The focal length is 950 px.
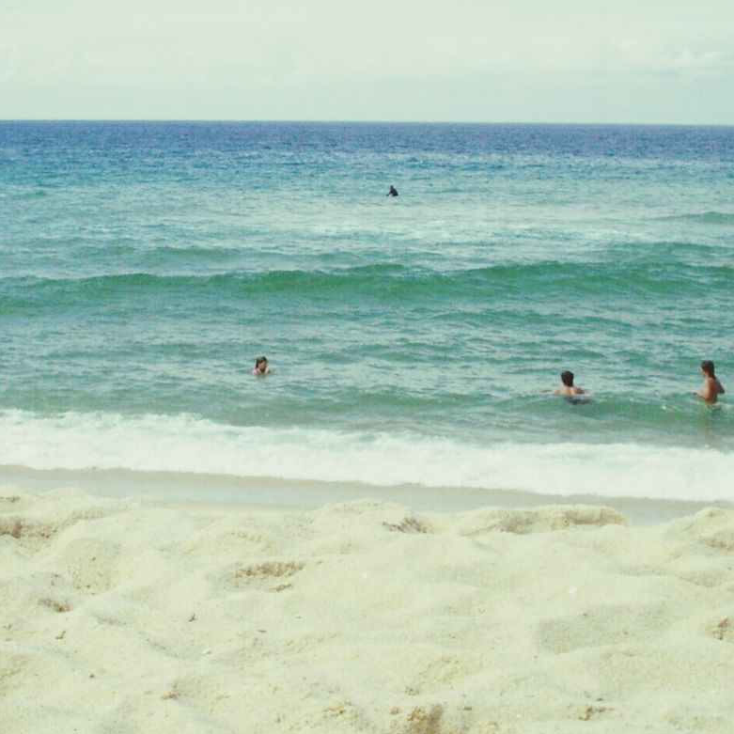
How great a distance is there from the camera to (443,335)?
1793cm

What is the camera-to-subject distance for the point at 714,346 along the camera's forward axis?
1766 centimetres

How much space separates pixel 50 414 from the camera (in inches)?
503

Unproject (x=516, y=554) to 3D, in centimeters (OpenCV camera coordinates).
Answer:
(102, 128, 671)

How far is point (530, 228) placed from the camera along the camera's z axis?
105ft

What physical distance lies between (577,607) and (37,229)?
26915 mm

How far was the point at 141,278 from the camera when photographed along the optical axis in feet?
71.6

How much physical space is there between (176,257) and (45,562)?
19059 mm

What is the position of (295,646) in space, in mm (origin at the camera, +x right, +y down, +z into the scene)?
(-391, 1503, 5186)

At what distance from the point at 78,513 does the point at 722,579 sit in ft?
15.1

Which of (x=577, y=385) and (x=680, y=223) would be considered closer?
(x=577, y=385)

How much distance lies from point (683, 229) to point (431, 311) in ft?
52.4

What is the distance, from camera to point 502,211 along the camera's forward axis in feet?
124

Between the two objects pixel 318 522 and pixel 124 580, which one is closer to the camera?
pixel 124 580

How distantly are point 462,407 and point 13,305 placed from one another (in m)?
10.3

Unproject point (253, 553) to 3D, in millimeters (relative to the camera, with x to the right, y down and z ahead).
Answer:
(-793, 1287, 6604)

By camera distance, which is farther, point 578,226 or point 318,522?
point 578,226

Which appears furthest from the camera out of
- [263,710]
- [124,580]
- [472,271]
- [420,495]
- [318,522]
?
[472,271]

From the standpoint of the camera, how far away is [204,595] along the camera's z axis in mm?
5830

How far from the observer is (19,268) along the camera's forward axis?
74.5 ft

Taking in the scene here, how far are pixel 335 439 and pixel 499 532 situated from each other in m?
5.07

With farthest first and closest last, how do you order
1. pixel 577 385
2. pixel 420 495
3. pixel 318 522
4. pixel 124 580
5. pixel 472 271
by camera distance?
pixel 472 271 → pixel 577 385 → pixel 420 495 → pixel 318 522 → pixel 124 580

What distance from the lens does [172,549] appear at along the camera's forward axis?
6.62m
